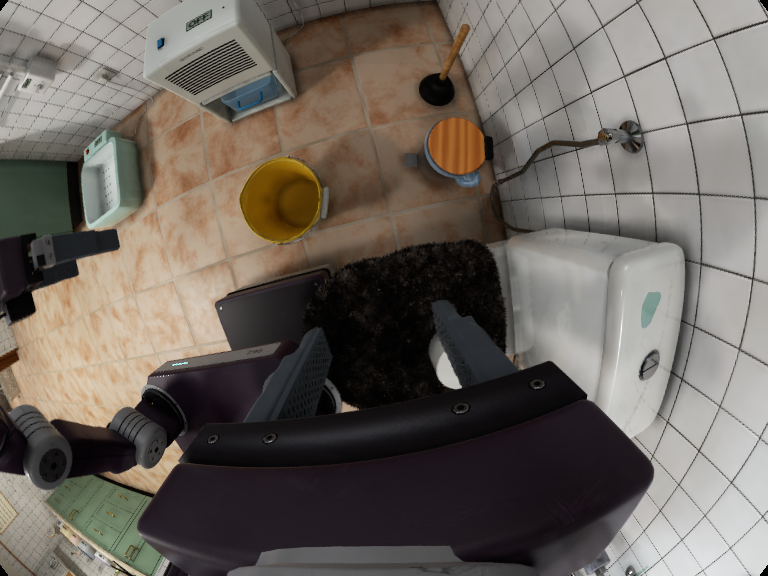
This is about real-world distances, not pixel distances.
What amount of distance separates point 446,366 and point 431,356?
0.190 feet

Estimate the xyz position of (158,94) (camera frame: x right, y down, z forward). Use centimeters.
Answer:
(-106.6, -91.5, 82.2)

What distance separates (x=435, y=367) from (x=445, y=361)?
27mm

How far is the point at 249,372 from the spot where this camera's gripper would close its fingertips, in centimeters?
37.1

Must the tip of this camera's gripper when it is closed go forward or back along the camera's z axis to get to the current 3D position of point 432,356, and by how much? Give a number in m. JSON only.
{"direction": "forward", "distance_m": 0.394}

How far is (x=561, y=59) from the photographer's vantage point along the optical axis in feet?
1.25

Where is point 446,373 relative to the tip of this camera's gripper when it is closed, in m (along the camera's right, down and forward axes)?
(0.126, 0.140, 0.353)

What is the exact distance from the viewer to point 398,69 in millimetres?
854

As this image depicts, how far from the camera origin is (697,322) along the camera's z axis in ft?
0.81

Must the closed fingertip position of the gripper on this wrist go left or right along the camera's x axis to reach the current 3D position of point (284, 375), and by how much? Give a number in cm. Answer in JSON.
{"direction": "left", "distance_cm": 4.4}

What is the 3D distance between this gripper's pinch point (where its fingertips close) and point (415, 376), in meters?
0.50

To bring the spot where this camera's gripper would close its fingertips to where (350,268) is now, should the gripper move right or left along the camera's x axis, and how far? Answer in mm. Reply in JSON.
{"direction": "left", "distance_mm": 69}

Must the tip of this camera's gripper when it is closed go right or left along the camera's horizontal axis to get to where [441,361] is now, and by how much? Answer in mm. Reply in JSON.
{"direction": "right", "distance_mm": 113}

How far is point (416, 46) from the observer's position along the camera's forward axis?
826mm

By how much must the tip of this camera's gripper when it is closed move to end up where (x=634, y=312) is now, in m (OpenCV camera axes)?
(0.328, 0.003, 0.086)

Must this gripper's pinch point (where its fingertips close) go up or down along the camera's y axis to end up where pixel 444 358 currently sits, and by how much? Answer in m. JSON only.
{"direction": "down", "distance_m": 0.107}

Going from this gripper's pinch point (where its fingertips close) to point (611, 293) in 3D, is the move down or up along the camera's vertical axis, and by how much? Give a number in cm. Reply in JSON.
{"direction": "up", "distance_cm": 2.1}

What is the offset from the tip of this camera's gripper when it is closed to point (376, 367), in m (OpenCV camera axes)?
(-0.015, 0.154, 0.454)

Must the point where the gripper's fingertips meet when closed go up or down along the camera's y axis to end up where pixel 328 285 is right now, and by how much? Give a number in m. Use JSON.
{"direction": "up", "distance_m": 0.034}

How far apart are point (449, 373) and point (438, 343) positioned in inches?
2.63
